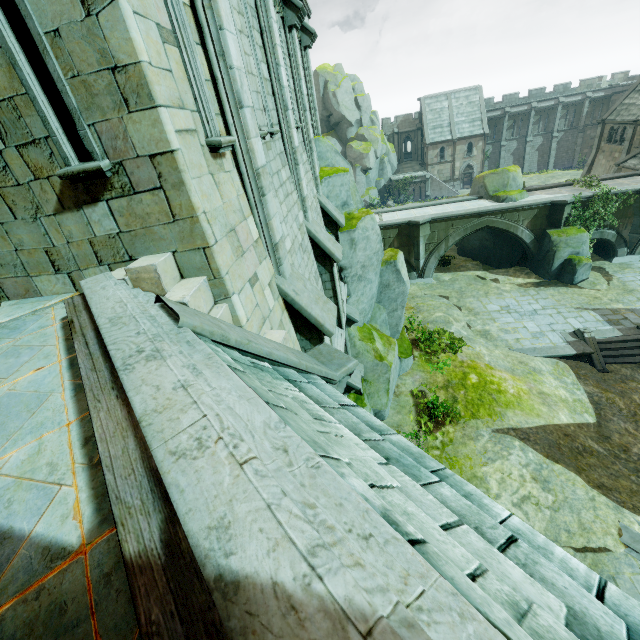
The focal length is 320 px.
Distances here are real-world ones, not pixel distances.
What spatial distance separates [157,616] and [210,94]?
4691mm

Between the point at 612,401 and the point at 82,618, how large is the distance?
19388 millimetres

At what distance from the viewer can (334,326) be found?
19.0ft

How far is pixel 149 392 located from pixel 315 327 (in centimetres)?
429

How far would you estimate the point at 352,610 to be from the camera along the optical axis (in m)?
0.72

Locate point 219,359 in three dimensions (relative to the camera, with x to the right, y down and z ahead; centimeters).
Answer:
(-67, 26, 214)

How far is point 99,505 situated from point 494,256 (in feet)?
92.0

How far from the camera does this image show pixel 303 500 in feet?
3.43

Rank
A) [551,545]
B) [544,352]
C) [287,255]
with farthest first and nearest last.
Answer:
[544,352] → [287,255] → [551,545]

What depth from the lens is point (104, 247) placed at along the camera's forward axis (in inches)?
140

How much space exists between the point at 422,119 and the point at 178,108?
188 ft

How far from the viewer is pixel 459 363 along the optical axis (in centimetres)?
1545

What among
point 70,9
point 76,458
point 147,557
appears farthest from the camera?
point 70,9

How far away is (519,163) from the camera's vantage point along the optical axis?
52094mm

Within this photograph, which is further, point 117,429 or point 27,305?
point 27,305

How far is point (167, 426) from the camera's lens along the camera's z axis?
4.26ft

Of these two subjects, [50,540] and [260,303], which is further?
[260,303]

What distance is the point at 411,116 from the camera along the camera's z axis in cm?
5041

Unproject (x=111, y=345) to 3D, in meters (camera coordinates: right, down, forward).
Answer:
(-1.27, 0.16, 1.96)

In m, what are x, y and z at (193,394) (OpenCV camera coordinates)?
(-0.57, 0.34, 1.44)

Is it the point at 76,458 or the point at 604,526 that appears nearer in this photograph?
the point at 76,458

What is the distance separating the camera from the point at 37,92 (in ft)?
9.29

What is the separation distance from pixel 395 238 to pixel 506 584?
24.0 metres
